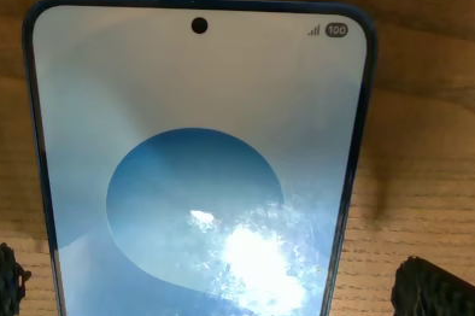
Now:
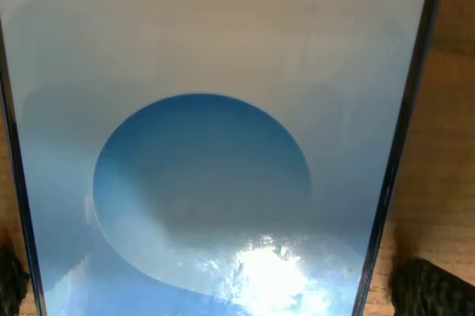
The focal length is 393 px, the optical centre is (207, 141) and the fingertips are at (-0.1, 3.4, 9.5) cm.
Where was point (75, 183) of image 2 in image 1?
[91, 198]
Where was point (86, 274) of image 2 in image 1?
[98, 274]
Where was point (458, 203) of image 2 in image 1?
[410, 213]
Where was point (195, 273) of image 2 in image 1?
[190, 273]
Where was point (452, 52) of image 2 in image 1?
[396, 92]
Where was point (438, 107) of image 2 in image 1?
[386, 135]
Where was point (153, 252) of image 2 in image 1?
[155, 255]
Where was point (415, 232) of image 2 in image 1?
[375, 237]
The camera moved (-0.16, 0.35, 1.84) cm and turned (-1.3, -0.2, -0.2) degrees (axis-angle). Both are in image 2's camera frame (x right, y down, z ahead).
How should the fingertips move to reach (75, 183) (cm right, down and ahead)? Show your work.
Same point in image 1: (91, 198)
Lens distortion: small
Without the rotation = (91, 198) rotated by (1.3, 0.2, 0.2) degrees = (93, 188)
Shift in x = 93 − 75 = 18 px
Pixels from centre = 93 − 207 = -114 px
Depth = (focal length × move right − pixels from centre × move ahead) ÷ shift = (393 × (-0.16) − (-114) × 1.84) ÷ 18 = (-62.88 − (-209.76)) ÷ 18 = 146.88 ÷ 18 = 8.2 cm
Right of the camera = (x − centre x) × depth ÷ focal length = (75 − 207) × 8.2 ÷ 393 = -2.8 cm
Down from the camera = (y − centre y) × depth ÷ focal length = (183 − 141) × 8.2 ÷ 393 = 0.9 cm
Offset = (right, down, depth) − fingertips = (-2.8, 0.9, 8.2) − (-0.1, 3.4, 9.5) = (-2.7, -2.5, -1.3) cm
Between the fingers? no
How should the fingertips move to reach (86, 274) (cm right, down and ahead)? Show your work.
Same point in image 1: (98, 274)
Lens distortion: small
Without the rotation = (98, 274) rotated by (1.3, 0.2, 0.2) degrees = (100, 264)
Shift in x = 100 − 86 = 14 px
Pixels from centre = 100 − 207 = -107 px
Depth = (focal length × move right − pixels from centre × move ahead) ÷ shift = (393 × (-0.16) − (-107) × 1.84) ÷ 14 = (-62.88 − (-196.88)) ÷ 14 = 134 ÷ 14 = 9.6 cm
Right of the camera = (x − centre x) × depth ÷ focal length = (86 − 207) × 9.6 ÷ 393 = -3.0 cm
Down from the camera = (y − centre y) × depth ÷ focal length = (274 − 141) × 9.6 ÷ 393 = 3.2 cm
Offset = (right, down, depth) − fingertips = (-3.0, 3.2, 9.6) − (-0.1, 3.4, 9.5) = (-2.9, -0.2, 0.1) cm
Between the fingers? maybe
